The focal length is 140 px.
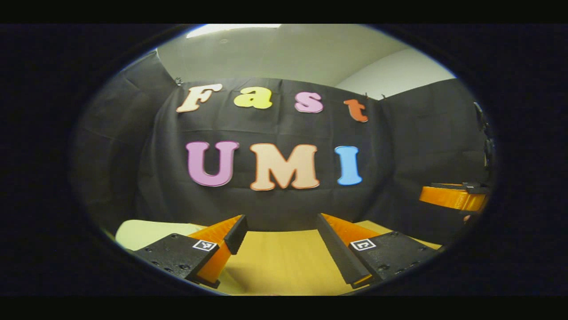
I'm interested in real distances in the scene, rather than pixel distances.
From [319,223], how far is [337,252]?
59 millimetres

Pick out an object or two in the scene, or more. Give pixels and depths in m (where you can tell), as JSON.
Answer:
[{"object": "garbage bin lid", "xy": [141, 230]}, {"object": "desktop", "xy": [274, 262], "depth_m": 0.440}]

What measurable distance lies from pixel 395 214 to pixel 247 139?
3.700 feet

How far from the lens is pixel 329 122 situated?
0.796m

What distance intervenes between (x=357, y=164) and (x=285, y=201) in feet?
1.611

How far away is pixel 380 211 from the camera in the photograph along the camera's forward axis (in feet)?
2.482

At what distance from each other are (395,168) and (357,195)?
397 mm

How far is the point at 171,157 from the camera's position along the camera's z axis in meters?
0.649

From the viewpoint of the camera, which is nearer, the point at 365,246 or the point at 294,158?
the point at 365,246

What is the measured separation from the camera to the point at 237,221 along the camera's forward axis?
126 millimetres

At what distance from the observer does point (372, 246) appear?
0.060m

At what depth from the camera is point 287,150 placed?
72.5 centimetres

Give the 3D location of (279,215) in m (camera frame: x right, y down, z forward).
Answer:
(-0.026, 0.326, 0.701)

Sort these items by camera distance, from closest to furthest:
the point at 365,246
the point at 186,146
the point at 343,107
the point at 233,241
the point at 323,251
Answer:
the point at 365,246 → the point at 233,241 → the point at 323,251 → the point at 186,146 → the point at 343,107

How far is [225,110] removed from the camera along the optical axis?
725 millimetres

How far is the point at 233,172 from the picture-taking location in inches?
26.81

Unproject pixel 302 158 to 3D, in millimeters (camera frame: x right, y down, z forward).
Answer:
(97, -21, 720)

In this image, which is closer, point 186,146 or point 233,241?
point 233,241
